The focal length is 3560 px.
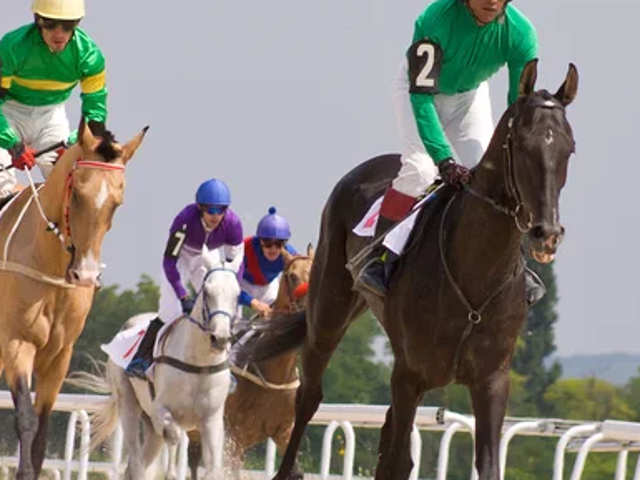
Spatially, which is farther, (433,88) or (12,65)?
(12,65)

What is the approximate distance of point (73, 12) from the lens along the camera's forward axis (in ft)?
64.6

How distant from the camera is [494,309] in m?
15.4

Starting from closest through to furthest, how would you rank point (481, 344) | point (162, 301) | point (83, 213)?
1. point (481, 344)
2. point (83, 213)
3. point (162, 301)

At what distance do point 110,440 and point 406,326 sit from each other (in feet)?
33.3

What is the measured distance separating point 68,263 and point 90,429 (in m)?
7.12

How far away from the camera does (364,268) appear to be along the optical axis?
16740 millimetres

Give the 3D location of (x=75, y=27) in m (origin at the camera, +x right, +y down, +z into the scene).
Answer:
(-1.37, -1.20, 20.03)

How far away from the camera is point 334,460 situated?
68.6 meters

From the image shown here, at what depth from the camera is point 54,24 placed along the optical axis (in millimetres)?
19686

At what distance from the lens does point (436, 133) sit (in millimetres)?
16515

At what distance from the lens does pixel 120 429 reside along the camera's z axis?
24.8 metres

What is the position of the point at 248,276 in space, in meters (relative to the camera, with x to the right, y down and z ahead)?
(-0.50, 0.26, 25.12)

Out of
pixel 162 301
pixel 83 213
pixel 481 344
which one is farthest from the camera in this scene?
pixel 162 301

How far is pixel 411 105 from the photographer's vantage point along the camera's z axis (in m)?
17.1

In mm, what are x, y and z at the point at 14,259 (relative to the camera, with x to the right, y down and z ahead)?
(-1654, 108, 19239)

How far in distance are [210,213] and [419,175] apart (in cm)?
615

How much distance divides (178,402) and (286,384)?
4.67ft

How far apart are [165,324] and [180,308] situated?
15 centimetres

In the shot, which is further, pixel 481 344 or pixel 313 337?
pixel 313 337

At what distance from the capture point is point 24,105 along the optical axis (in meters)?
20.9

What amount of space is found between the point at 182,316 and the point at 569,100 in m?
7.97

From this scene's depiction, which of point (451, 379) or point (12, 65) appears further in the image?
point (12, 65)
